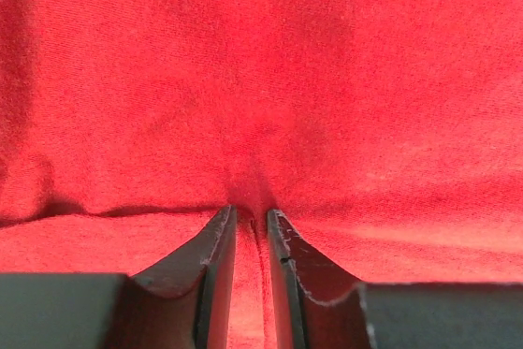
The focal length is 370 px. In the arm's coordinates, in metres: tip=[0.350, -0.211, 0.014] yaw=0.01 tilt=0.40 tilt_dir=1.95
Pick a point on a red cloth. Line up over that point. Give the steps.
Red cloth: at (361, 90)
Spot straight below the gripper: (252, 213)
Gap right in the image ≈ 0.037 m
Gap up in the image ≈ 0.055 m
Image right, in the arm's axes = (cos(yaw), sin(yaw)) = (cos(0.01), sin(0.01)) = (1.000, 0.010)
Image up, in the arm's axes = (-sin(yaw), cos(yaw)) = (-0.010, 1.000)
Move = gap right * image right + gap up * image up = 0.037 * (1.000, 0.010) + 0.055 * (-0.010, 1.000) = (0.036, 0.055) m
Target = tip + move = (0.350, -0.211) + (0.036, 0.055) = (0.386, -0.156) m
Length of the move = sqrt(0.036^2 + 0.055^2) = 0.066 m
Lined up before the move (within 0.02 m)? 0.066 >= 0.02, so no
